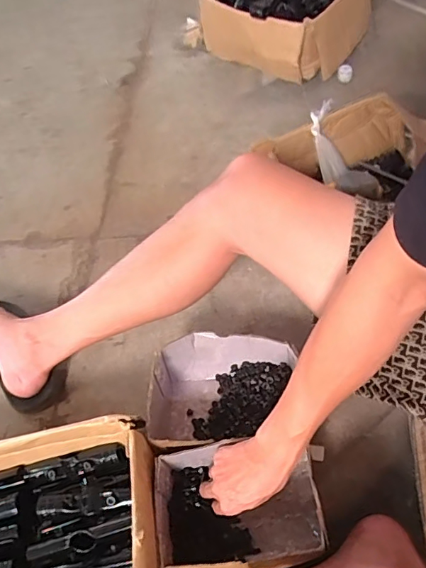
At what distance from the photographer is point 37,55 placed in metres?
1.415

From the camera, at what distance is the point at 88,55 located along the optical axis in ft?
4.403

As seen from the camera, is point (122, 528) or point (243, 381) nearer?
point (122, 528)

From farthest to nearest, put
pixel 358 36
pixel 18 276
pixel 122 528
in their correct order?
1. pixel 358 36
2. pixel 18 276
3. pixel 122 528

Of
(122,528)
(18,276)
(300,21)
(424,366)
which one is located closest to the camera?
(424,366)

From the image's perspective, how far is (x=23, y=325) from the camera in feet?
2.391

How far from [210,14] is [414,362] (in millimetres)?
1060

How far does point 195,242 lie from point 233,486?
12.00 inches

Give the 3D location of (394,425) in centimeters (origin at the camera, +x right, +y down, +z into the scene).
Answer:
(25.7, 20.0, 64.4)

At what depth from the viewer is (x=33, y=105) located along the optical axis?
49.35 inches

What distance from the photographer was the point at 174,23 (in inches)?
57.28

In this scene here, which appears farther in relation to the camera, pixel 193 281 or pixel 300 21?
pixel 300 21

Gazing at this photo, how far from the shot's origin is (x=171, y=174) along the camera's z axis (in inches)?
41.03

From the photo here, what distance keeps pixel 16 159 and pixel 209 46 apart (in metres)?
0.559

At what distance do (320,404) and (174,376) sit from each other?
315 mm

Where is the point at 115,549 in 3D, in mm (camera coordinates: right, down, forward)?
(-115, 314, 547)

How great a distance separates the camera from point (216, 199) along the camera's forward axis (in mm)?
616

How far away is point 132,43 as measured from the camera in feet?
4.411

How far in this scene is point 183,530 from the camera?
58.8 centimetres

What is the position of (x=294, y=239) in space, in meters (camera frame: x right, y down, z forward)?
(0.098, -0.052, 0.577)

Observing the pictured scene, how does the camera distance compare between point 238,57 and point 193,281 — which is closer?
point 193,281

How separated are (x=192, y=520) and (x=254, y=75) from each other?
1033 mm

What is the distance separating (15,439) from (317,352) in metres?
0.382
